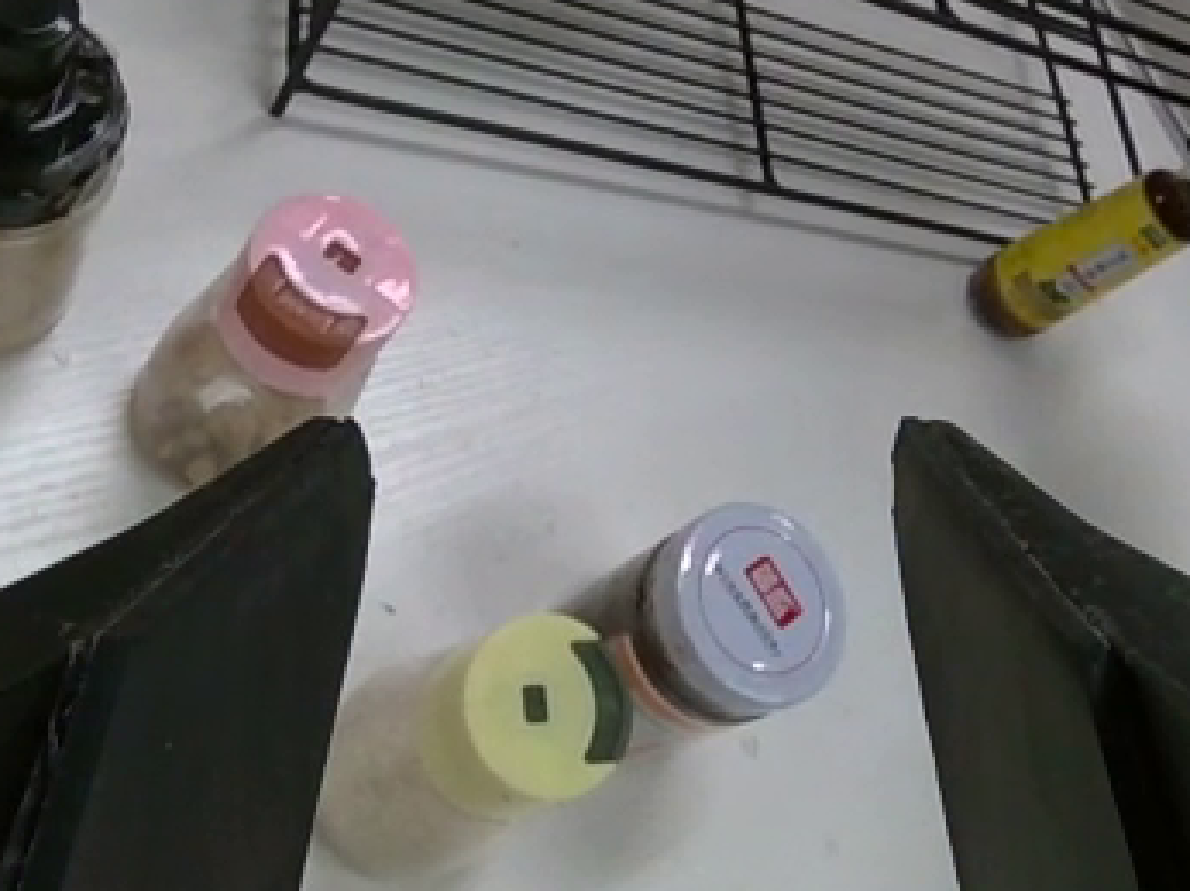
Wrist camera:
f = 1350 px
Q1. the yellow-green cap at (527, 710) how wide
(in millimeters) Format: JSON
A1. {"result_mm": 54}

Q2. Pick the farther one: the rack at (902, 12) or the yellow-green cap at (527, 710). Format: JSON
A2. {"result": "rack"}

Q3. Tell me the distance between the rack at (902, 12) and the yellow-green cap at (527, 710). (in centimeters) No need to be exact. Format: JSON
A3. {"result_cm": 45}

